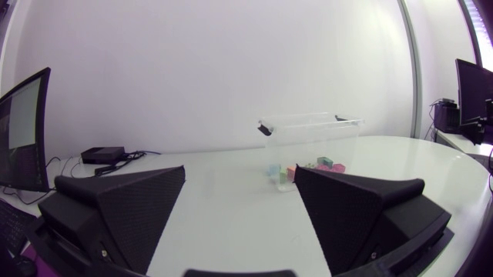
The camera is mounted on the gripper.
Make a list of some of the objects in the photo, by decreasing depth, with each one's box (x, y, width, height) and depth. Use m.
- black cable: [92, 151, 54, 26]; 0.700 m
- light blue block: [268, 164, 13, 12]; 0.456 m
- pink block: [331, 164, 15, 9]; 0.422 m
- green block: [280, 172, 7, 12]; 0.413 m
- green block: [317, 157, 17, 12]; 0.411 m
- pink block: [287, 166, 9, 16]; 0.404 m
- clear plastic box: [259, 112, 105, 80]; 0.394 m

